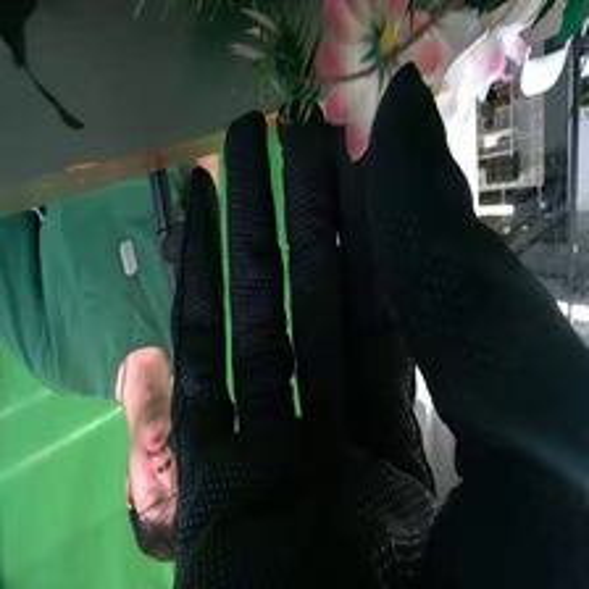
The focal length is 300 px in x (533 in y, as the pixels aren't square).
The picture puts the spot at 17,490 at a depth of 1028 millimeters.
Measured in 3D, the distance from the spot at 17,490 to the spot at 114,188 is 867 millimeters.
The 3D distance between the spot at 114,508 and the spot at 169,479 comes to 677 millimeters.
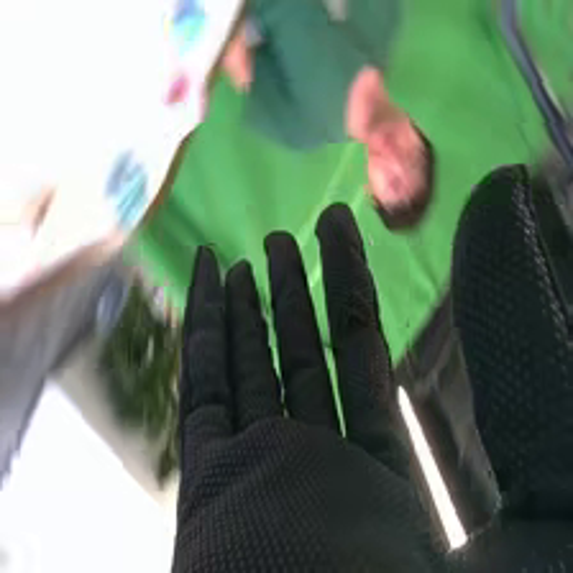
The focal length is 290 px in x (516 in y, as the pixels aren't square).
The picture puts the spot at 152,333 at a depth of 2657 millimeters.
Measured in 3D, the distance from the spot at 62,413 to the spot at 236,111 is 2322 millimeters.
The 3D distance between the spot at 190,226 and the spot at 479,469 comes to 2073 millimeters.
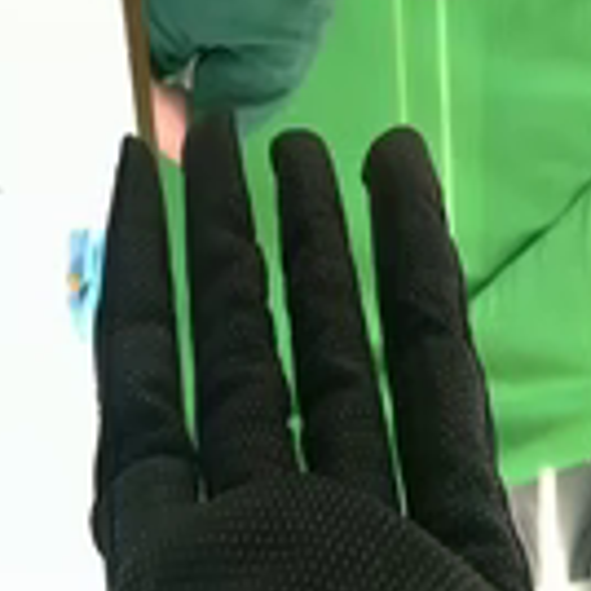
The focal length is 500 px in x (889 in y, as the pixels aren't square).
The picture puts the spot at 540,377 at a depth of 1486 millimeters.
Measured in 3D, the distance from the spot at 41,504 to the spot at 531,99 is 1405 millimeters.
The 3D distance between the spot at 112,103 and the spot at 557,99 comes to 1334 millimeters.
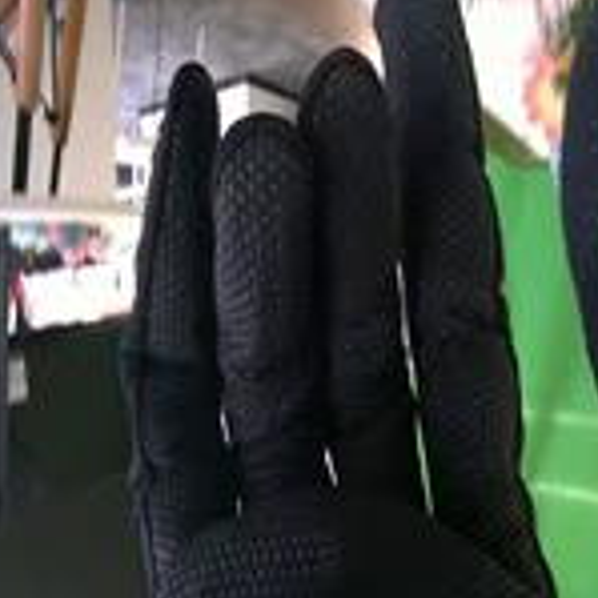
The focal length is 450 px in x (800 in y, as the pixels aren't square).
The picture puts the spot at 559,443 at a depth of 1231 millimeters.
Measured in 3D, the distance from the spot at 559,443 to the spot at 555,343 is 165 millimeters.
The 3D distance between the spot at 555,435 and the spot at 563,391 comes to 77 millimeters.
